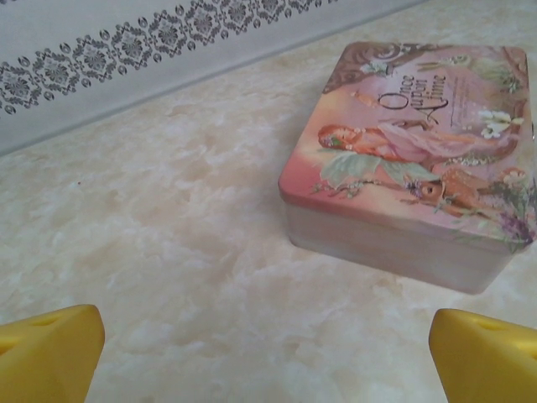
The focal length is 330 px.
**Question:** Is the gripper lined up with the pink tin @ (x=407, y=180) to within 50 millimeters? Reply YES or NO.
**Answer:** NO

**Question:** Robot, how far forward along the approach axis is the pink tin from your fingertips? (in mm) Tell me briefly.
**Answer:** 161 millimeters from the fingertips.

